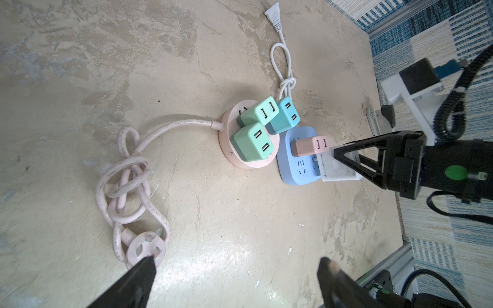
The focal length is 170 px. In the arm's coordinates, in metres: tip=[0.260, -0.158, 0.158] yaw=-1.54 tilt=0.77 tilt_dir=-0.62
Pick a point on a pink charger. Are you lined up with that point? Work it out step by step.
Pink charger: pixel (310, 145)
Where the gripper would land, going straight down: (176, 205)
Error right in the image ≈ 0.194 m
Error up in the image ≈ 0.077 m
Image right, in the arm's axes = (cos(yaw), sin(yaw)) = (cos(-1.54), sin(-1.54)) = (0.031, -1.000)
Image up, in the arm's axes = (-sin(yaw), cos(yaw)) = (1.000, 0.031)
Move = error right · image right + error up · image up = 0.194 · (0.031, -1.000) + 0.077 · (1.000, 0.031) = (0.083, -0.192) m
New position = tip + move = (0.260, -0.158) + (0.083, -0.192) = (0.343, -0.350) m
Distance to move = √(0.083² + (-0.192)²) = 0.209 m
Lined up (within 0.02 m)? 0.209 ≥ 0.02, so no
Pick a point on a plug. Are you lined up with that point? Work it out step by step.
Plug: pixel (261, 113)
Where the gripper would land, going straight down: (176, 205)
Error right in the image ≈ 0.084 m
Error up in the image ≈ 0.106 m
Image right, in the arm's axes = (cos(yaw), sin(yaw)) = (cos(-1.54), sin(-1.54)) = (0.031, -1.000)
Image up, in the arm's axes = (-sin(yaw), cos(yaw)) = (1.000, 0.031)
Move = error right · image right + error up · image up = 0.084 · (0.031, -1.000) + 0.106 · (1.000, 0.031) = (0.109, -0.081) m
New position = tip + move = (0.260, -0.158) + (0.109, -0.081) = (0.369, -0.239) m
Distance to move = √(0.109² + (-0.081)²) = 0.136 m
Lined up (within 0.02 m)? 0.136 ≥ 0.02, so no
